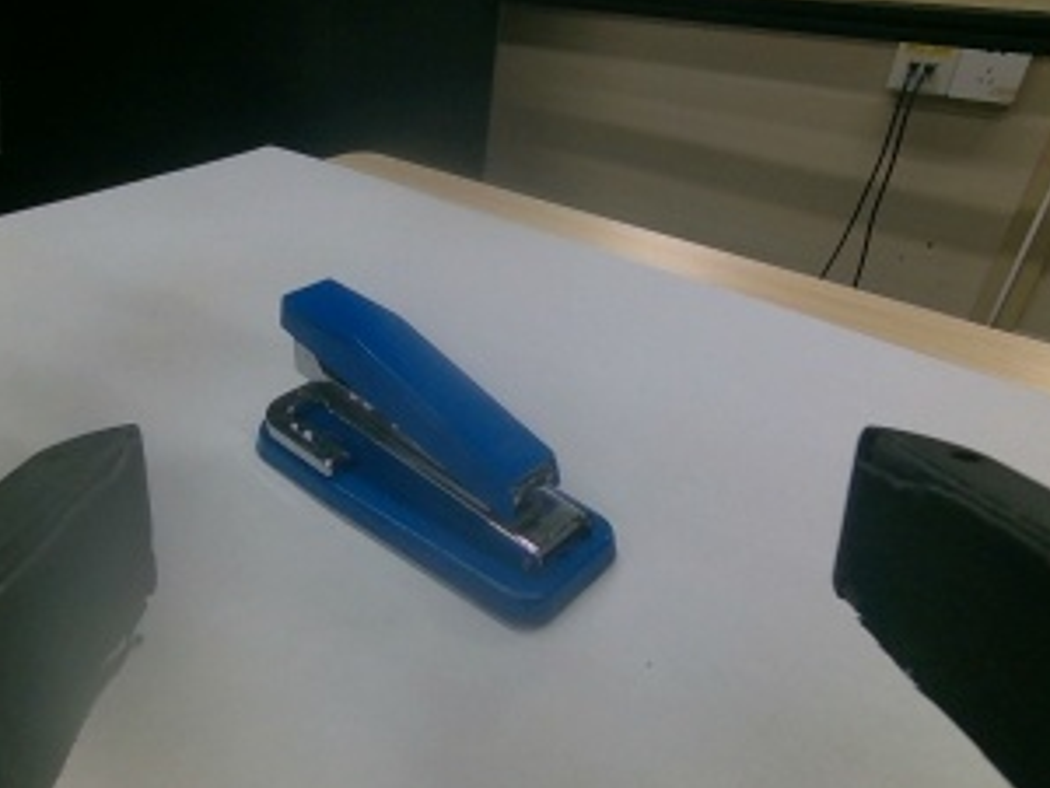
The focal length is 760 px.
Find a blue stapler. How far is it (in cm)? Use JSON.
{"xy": [390, 436], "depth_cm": 25.4}
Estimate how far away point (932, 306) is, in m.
1.31
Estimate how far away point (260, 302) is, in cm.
39.5
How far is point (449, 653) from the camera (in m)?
0.21
